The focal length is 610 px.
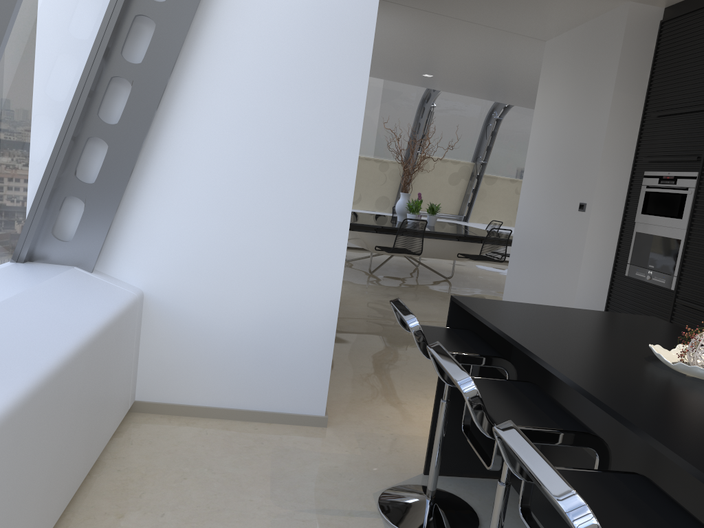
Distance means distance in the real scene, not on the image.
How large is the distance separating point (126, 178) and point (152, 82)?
1.51 ft

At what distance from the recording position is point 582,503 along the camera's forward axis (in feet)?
3.19

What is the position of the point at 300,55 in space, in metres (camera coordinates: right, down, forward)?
(-0.25, -1.00, 2.94)

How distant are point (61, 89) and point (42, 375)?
1.28 metres

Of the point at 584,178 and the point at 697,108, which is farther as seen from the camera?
the point at 584,178

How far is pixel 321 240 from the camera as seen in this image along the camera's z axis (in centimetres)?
309

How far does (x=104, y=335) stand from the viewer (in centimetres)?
238

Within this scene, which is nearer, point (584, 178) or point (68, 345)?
point (68, 345)

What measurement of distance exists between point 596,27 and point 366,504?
4.41 m

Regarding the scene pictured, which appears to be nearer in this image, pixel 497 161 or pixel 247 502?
pixel 247 502

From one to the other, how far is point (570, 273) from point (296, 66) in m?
3.14

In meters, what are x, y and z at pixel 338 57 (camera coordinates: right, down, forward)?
(-0.07, -1.00, 2.96)

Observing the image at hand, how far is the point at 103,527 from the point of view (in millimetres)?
2134

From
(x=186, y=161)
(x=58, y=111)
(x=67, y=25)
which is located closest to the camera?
(x=67, y=25)

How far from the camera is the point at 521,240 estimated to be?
613 centimetres

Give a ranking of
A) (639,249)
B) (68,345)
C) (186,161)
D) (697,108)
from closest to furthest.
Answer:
(68,345) < (186,161) < (697,108) < (639,249)

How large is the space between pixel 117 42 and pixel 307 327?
1616mm

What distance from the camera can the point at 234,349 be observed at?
3124 mm

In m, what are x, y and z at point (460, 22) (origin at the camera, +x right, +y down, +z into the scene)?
(1.04, -2.30, 5.80)

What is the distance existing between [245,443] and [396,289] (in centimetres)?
493

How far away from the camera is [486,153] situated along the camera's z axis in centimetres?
1192

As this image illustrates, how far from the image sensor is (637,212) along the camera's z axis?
4.68 m

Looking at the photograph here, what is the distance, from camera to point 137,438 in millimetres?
2821
